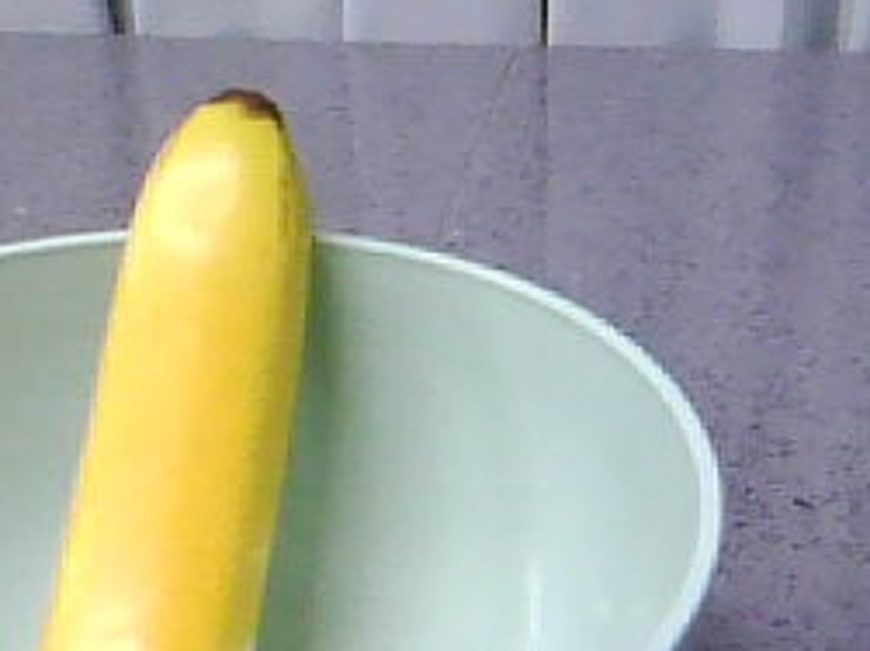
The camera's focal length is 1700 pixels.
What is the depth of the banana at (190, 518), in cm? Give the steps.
Real span ≈ 3.9 cm
Edge pixels: (76, 491), (275, 538)
Apparent span = √((275 - 76)² + (538 - 491)²) = 204 px
Depth = focal length × real span / apparent span = 1700 × 3.9 / 204 = 32.5 cm
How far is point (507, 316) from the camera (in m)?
0.335
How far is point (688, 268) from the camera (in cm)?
55.9
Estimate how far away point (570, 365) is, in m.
0.323
